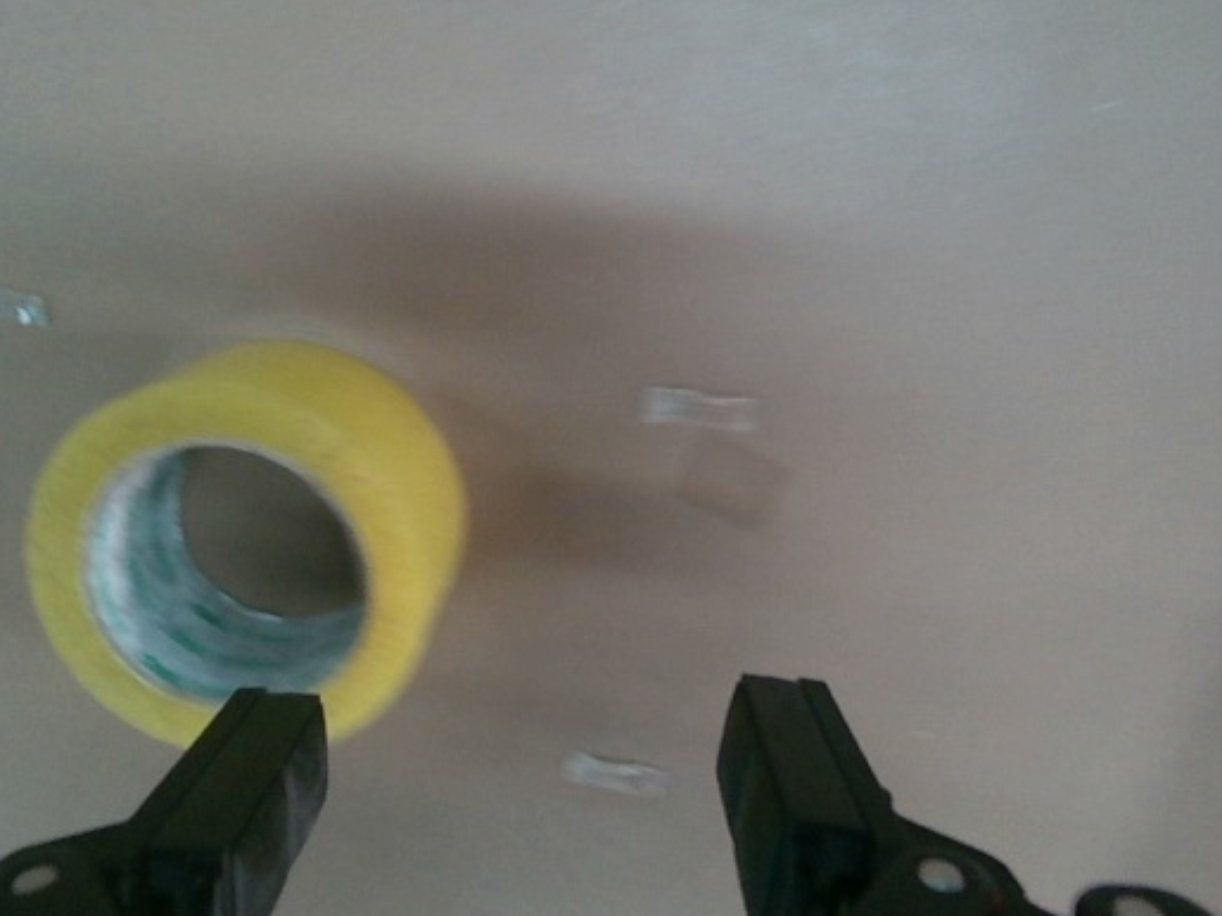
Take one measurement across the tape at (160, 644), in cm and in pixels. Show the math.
Real size: about 11.5 cm
Edge pixels: (26, 549), (463, 535)
Size in the image = sqrt((463 - 26)^2 + (549 - 535)^2) = 437 px
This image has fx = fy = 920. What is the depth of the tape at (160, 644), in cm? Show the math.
Distance = focal length * real size / size in the image = 920 * 11.5 / 437 = 24.2 cm
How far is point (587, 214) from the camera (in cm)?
25.6
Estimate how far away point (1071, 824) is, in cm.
30.4
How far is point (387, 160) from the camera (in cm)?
25.6
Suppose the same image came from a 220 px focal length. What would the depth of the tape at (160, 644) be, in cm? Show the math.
Distance = focal length * real size / size in the image = 220 * 11.5 / 437 = 5.8 cm
